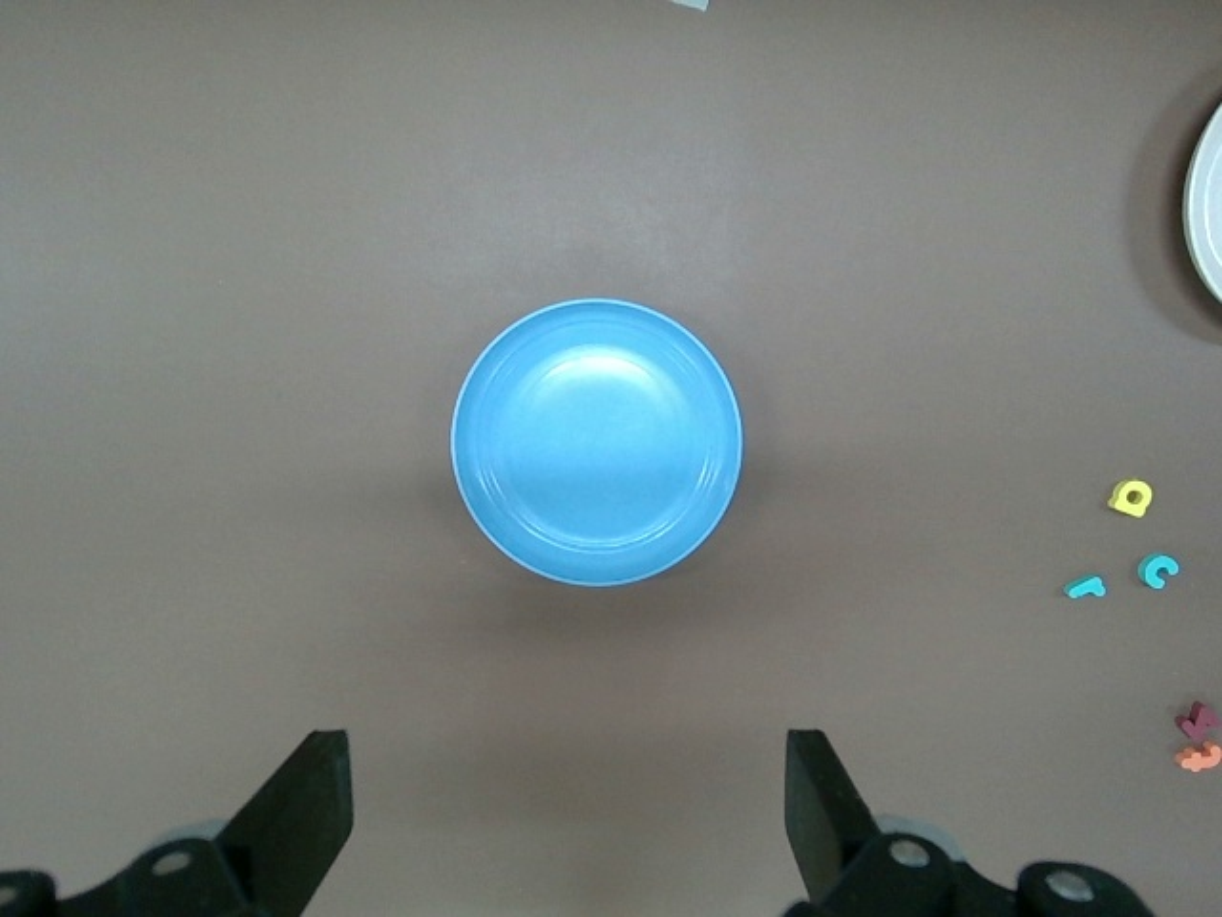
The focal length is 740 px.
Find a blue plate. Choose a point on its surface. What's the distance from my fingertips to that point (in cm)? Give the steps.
Where the fingertips would meet: pixel (570, 746), depth ≈ 16.4 cm
Blue plate: pixel (596, 438), depth ≈ 52.0 cm
Ahead = object depth − fingertip depth = 52.0 − 16.4 = 35.6 cm
Right of the fingertips ≈ -0.4 cm
Down from the fingertips ≈ -8.2 cm
Total distance = √(ahead² + right² + down²) = √(35.6² + (-0.4)² + (-8.2)²) = 36.5 cm
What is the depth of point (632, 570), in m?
0.521
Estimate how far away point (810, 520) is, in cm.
53.8
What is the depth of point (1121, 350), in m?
0.520
